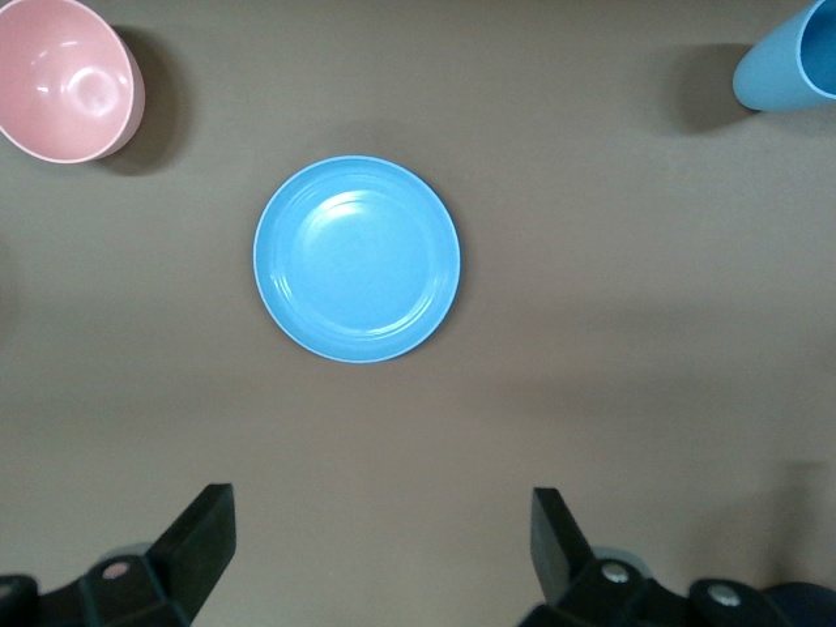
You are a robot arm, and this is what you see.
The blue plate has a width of 202 millimetres.
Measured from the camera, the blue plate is 501 millimetres away.
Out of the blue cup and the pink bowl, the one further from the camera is the pink bowl.
